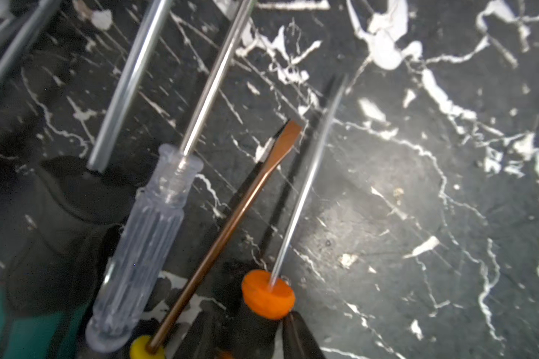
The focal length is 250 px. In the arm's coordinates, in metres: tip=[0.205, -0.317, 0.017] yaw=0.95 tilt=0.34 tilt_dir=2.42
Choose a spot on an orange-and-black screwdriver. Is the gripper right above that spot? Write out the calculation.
Orange-and-black screwdriver: pixel (269, 293)
Where the gripper would land: (250, 312)
Error right in the image ~ 0.006 m
Error up in the image ~ 0.015 m
Image right, in the arm's axes = (cos(yaw), sin(yaw)) = (cos(0.95), sin(0.95)) = (0.582, 0.813)
Image up, in the arm's axes = (-sin(yaw), cos(yaw)) = (-0.813, 0.582)
Move = error right * image right + error up * image up = 0.006 * (0.582, 0.813) + 0.015 * (-0.813, 0.582) = (-0.009, 0.014) m
Target = tip + move = (0.205, -0.317) + (-0.009, 0.014) = (0.196, -0.303) m
Distance to move = sqrt((-0.009)**2 + 0.014**2) = 0.017 m
Lined up (within 0.02 m)? 0.017 < 0.02, so yes
